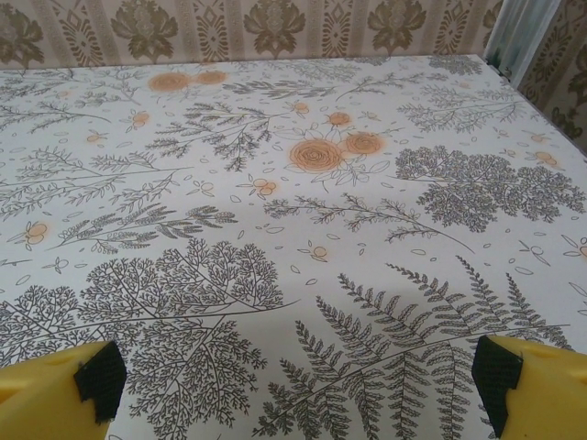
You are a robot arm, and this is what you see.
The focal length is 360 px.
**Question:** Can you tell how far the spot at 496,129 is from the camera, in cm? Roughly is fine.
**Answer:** approx. 31 cm

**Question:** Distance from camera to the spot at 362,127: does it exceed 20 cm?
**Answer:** yes

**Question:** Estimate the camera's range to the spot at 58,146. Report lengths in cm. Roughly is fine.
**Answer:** approx. 28 cm

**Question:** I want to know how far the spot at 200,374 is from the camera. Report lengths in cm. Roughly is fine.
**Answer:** approx. 16 cm

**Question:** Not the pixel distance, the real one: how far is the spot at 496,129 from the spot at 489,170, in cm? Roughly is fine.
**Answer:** approx. 6 cm

